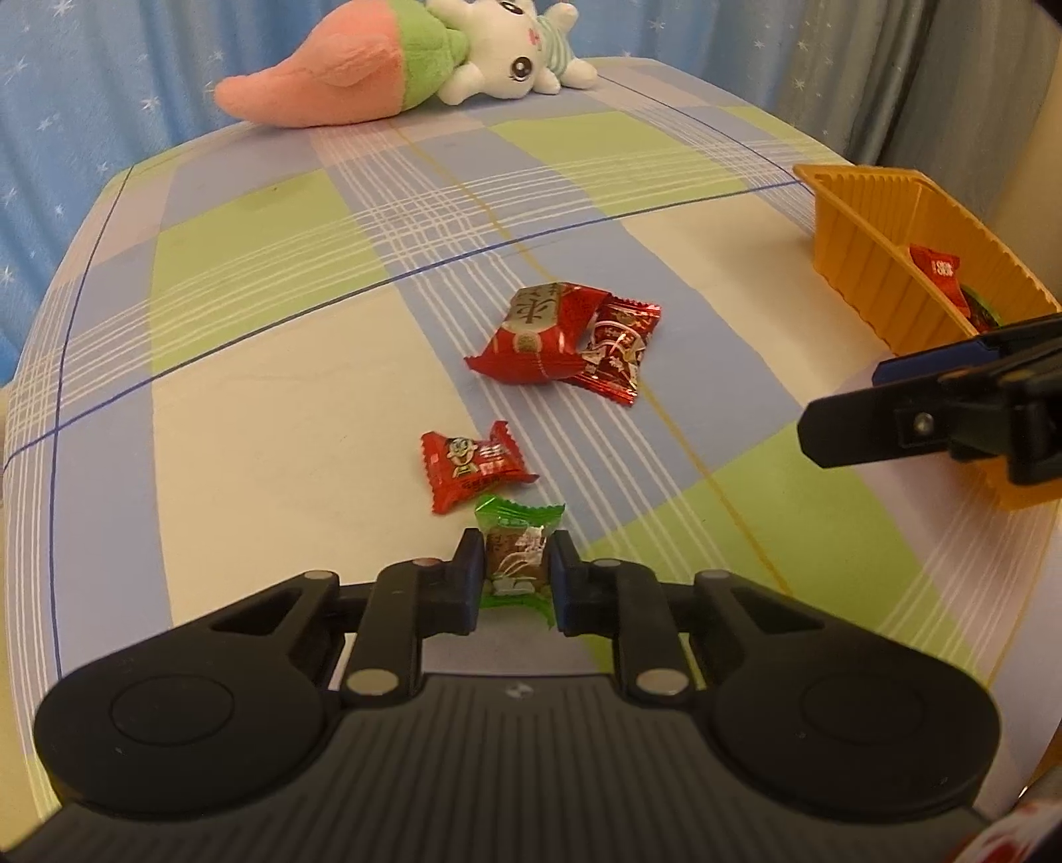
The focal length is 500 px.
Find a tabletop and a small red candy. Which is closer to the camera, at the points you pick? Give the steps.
Tabletop: at (265, 397), depth ≈ 21.1 cm
Small red candy: at (474, 468), depth ≈ 17.9 cm
Compare the depths: 17.9 < 21.1
Answer: small red candy
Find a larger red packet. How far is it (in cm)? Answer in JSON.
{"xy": [537, 334], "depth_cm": 19.5}
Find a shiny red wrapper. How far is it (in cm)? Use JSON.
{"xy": [617, 353], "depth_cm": 21.5}
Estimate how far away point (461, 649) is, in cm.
15.3
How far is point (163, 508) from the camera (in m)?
0.175
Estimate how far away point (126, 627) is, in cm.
14.3
